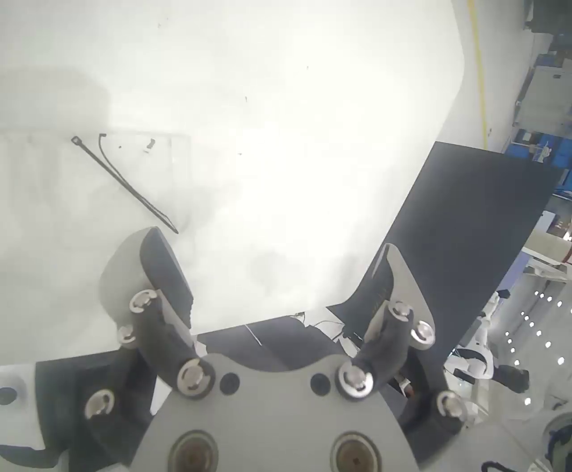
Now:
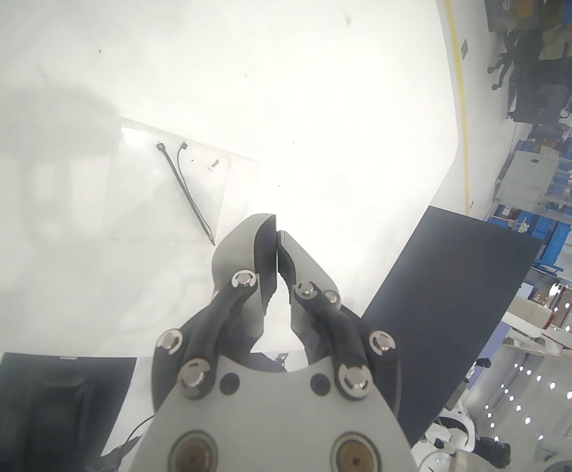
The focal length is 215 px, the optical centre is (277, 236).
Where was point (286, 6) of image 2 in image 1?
out of view
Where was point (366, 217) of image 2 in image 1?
[356, 169]
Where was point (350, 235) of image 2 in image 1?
[340, 192]
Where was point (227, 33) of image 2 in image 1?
out of view
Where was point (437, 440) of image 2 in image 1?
[456, 370]
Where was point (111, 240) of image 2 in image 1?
[60, 250]
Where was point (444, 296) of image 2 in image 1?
[455, 238]
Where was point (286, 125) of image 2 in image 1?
[228, 77]
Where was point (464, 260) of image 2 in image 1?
[476, 198]
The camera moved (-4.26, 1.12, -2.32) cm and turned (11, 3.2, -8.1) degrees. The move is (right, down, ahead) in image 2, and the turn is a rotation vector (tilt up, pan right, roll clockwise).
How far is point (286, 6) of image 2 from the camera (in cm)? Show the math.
Match in image 1: out of view, so can't triangulate
Depth ≈ 16.9 cm
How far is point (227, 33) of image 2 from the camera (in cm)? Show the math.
Match in image 1: out of view, so can't triangulate
Depth ≈ 15.5 cm
